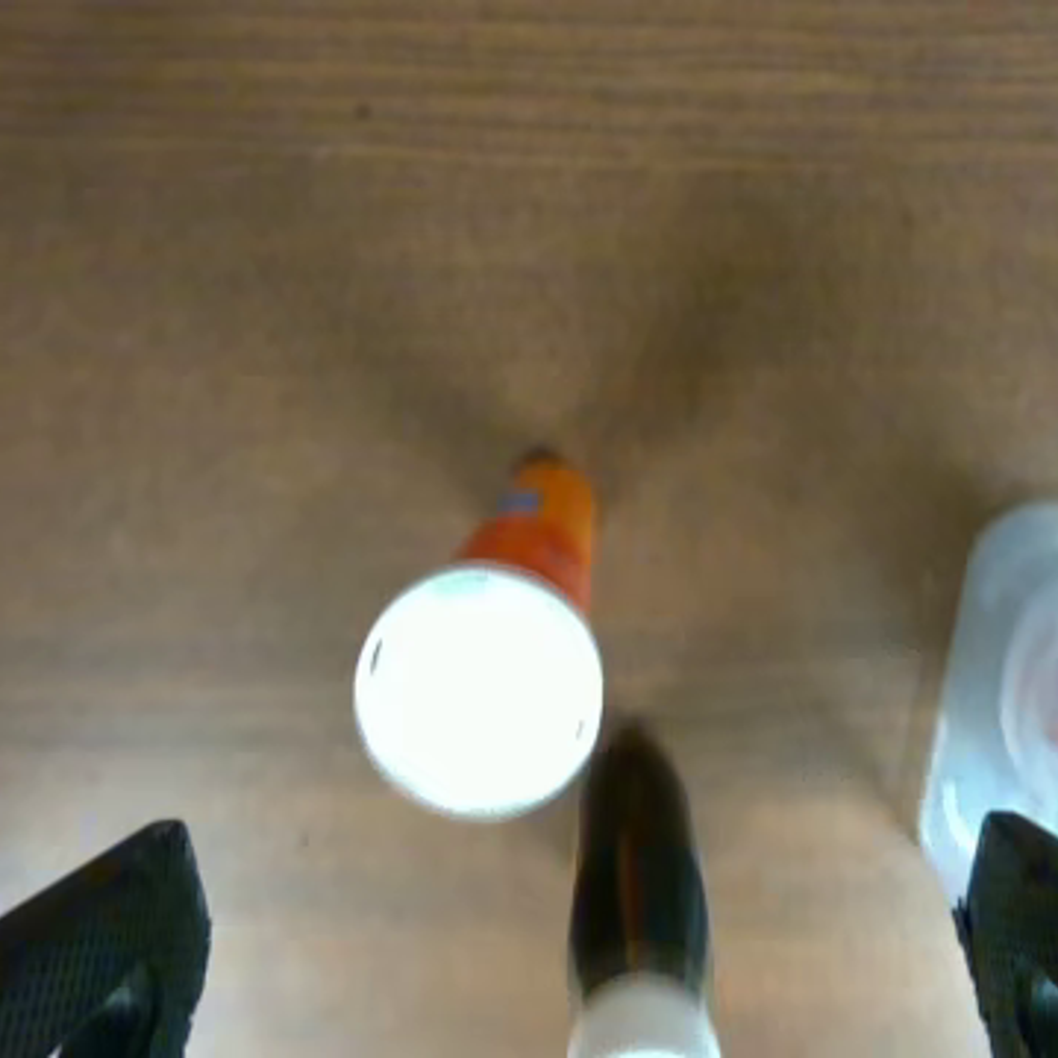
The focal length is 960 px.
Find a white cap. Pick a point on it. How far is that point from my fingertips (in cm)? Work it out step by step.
Where the fingertips would meet: at (585, 869), depth ≈ 9.5 cm
White cap: at (477, 665), depth ≈ 13.1 cm
Forward = object depth − fingertip depth = 13.1 − 9.5 = 3.6 cm
Right of the fingertips ≈ -1.5 cm
Down from the fingertips ≈ -1.5 cm
Straight-line distance = √(forward² + right² + down²) = √(3.6² + (-1.5)² + (-1.5)²) = 4.2 cm
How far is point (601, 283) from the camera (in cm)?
25.2
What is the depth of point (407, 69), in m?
0.243
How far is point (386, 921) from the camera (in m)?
0.292
